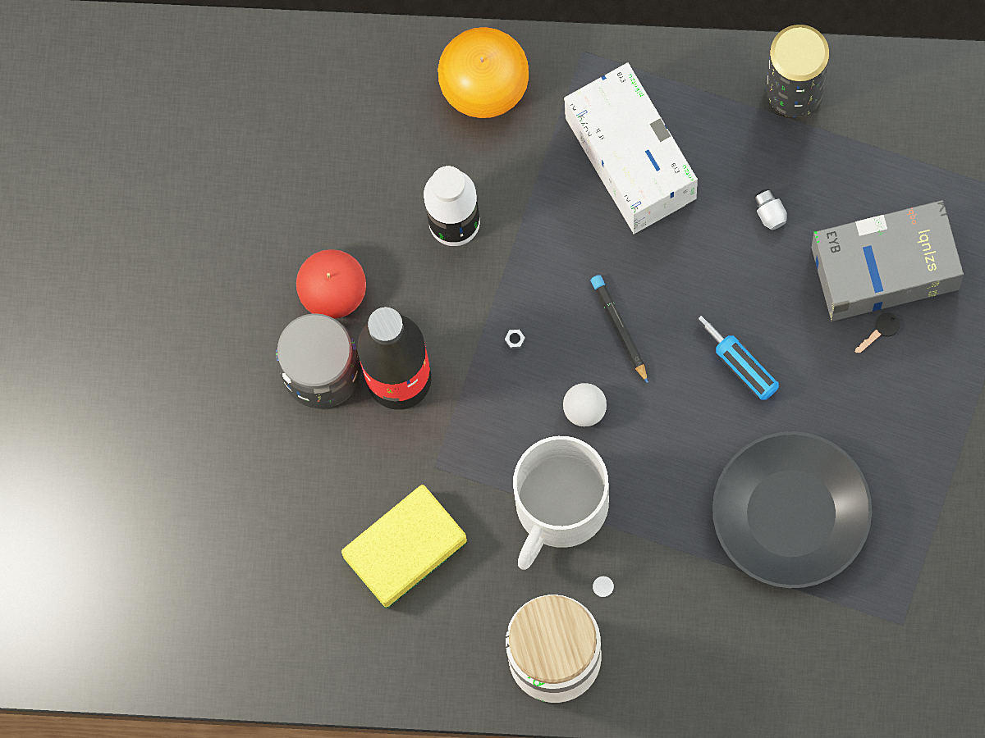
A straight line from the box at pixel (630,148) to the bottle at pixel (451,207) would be 18 cm long.
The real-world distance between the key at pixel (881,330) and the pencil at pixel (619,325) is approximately 24 cm.
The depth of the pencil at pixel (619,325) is 412 cm.
